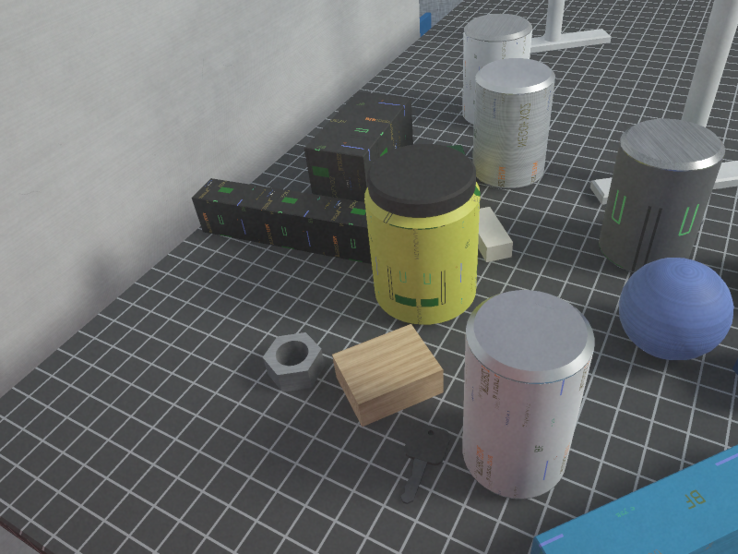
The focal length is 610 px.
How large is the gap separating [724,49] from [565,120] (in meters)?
0.226

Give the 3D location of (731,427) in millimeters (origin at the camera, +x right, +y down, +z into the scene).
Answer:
(239, 99, 402)

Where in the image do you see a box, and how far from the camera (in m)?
(284,219), 0.558 m

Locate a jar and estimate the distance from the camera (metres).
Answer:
(423,232), 0.424 metres

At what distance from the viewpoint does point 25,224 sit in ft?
2.081

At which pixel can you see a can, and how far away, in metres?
[659, 191], 0.457 metres

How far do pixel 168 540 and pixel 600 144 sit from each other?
573mm

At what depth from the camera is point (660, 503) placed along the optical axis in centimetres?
31.9

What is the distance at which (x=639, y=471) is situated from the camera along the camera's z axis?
1.261 ft

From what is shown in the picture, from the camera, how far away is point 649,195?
1.516 ft

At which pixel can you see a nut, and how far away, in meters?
[291, 352], 0.474 meters

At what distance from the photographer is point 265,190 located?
1.914 feet

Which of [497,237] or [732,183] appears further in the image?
[732,183]

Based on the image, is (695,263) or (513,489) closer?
(513,489)

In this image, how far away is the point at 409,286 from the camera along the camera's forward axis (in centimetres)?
46.2

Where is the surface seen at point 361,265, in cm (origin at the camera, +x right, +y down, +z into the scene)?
(-0.7, -1.1, 55.6)

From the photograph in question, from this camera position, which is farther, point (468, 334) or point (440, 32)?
point (440, 32)

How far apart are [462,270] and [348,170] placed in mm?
171

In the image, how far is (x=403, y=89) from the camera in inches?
32.23

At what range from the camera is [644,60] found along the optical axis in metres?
0.819

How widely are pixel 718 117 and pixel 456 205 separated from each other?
45.3 cm
